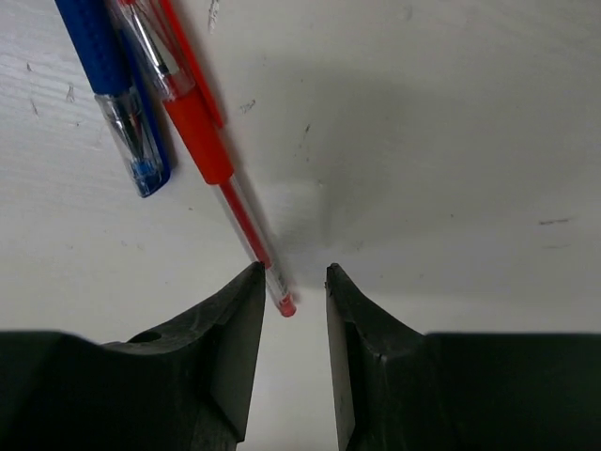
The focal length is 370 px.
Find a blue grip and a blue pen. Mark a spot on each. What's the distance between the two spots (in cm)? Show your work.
Blue grip: at (86, 19), depth ≈ 8.6 cm
Blue pen: at (128, 115), depth ≈ 10.4 cm
Difference in the image plane ≈ 1.8 cm
Depth difference = 10.4 - 8.6 = 1.8 cm
Straight-line distance = sqrt(difference in the image plane^2 + depth difference^2) = sqrt(1.8^2 + 1.8^2) = 2.5 cm
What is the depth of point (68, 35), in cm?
9.4
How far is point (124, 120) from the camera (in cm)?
10.4
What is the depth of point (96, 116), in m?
0.110
